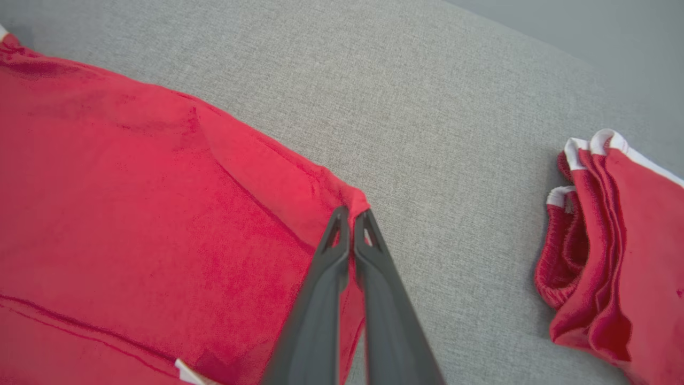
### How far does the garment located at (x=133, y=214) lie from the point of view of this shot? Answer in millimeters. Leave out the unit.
159

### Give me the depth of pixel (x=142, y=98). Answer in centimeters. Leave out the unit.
16.9

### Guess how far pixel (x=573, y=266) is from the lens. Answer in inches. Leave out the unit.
6.9

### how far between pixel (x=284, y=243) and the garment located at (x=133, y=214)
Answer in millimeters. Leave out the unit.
94

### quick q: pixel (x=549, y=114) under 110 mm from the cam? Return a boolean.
False

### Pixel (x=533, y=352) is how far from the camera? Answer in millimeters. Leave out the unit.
175

